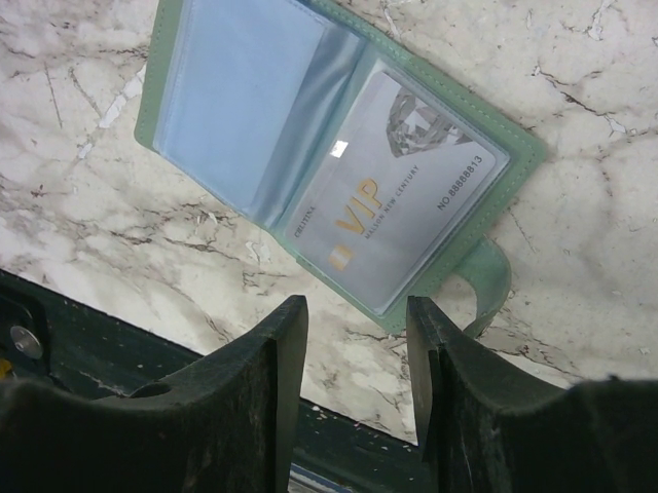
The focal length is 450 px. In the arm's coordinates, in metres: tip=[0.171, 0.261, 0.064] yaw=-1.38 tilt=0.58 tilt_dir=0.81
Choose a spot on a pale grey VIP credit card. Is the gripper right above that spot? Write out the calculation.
Pale grey VIP credit card: pixel (409, 168)
Going straight down, the gripper lands at: (403, 248)
Offset right in the picture ≈ 0.003 m
Offset up in the picture ≈ 0.035 m
Picture right, in the arm's axes = (cos(yaw), sin(yaw)) = (cos(-1.38), sin(-1.38)) = (0.190, -0.982)
Picture up, in the arm's axes = (-sin(yaw), cos(yaw)) = (0.982, 0.190)
Move = offset right × picture right + offset up × picture up = 0.003 × (0.190, -0.982) + 0.035 × (0.982, 0.190) = (0.035, 0.004) m
Target = tip + move = (0.171, 0.261) + (0.035, 0.004) = (0.206, 0.265) m
Distance to move = √(0.035² + 0.004²) = 0.035 m
Lined up (within 0.02 m)? 0.035 ≥ 0.02, so no
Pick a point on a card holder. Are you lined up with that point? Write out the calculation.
Card holder: pixel (319, 127)
Going straight down, the gripper lands at: (403, 248)
Offset right in the picture ≈ -0.033 m
Offset up in the picture ≈ 0.050 m
Picture right, in the arm's axes = (cos(yaw), sin(yaw)) = (cos(-1.38), sin(-1.38)) = (0.190, -0.982)
Picture up, in the arm's axes = (-sin(yaw), cos(yaw)) = (0.982, 0.190)
Move = offset right × picture right + offset up × picture up = -0.033 × (0.190, -0.982) + 0.050 × (0.982, 0.190) = (0.043, 0.042) m
Target = tip + move = (0.171, 0.261) + (0.043, 0.042) = (0.214, 0.303) m
Distance to move = √(0.043² + 0.042²) = 0.060 m
Lined up (within 0.02 m)? 0.060 ≥ 0.02, so no
